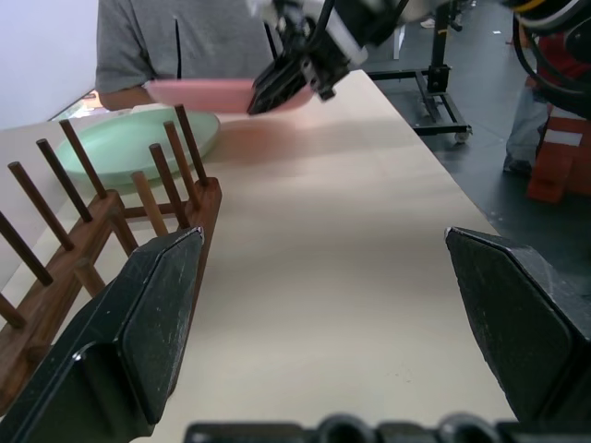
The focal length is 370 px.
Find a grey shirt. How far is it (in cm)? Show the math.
Location: (224, 43)
Endpoints: (97, 46), (269, 46)
Size in pixels = 269 - 97 = 172 px
Physical size ≈ 36.0 cm
Depth = focal length * physical size / size in pixels = 370 * 36.0 / 172 = 77.4 cm
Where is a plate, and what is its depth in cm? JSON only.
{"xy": [115, 143], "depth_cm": 47.7}
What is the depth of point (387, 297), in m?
0.238
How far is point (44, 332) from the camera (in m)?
0.232
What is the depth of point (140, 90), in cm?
76.4
